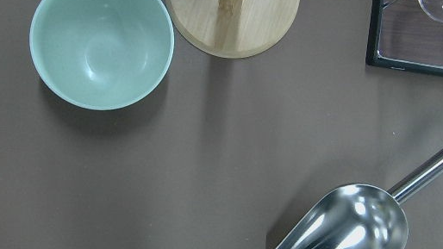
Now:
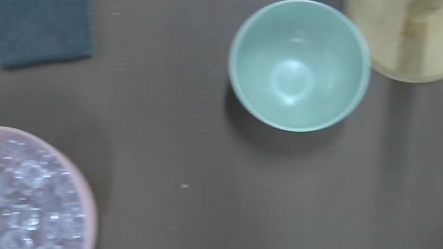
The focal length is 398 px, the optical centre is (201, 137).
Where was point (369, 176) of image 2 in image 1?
[190, 152]
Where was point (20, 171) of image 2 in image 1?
out of view
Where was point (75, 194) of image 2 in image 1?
out of view
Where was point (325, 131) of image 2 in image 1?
[146, 109]
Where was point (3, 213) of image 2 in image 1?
out of view
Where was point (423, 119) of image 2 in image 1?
[240, 94]
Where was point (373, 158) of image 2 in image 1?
[194, 135]
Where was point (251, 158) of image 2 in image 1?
[70, 141]
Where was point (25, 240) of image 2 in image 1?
out of view
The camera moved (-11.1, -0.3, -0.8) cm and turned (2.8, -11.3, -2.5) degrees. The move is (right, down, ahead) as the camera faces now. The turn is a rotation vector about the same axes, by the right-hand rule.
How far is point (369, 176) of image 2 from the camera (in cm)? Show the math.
Same point in image 1: (190, 152)
Lens distortion: small
With the camera's turn undone = (190, 152) rotated by (-2.8, 11.3, 2.5) degrees = (268, 173)
Parallax in x = 268 − 369 = -101 px
Pixels from centre = 268 − 201 = 67 px
Depth = (focal length × move right − pixels from centre × move ahead) ÷ parallax = (398 × (-11.1) − 67 × (-0.8)) ÷ (-101) = (-4417.8 − (-53.6)) ÷ (-101) = -4364.2 ÷ (-101) = 43.2 cm
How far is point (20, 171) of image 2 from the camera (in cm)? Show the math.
Same point in image 1: out of view, so can't triangulate
Depth by eye ≈ 42.4 cm
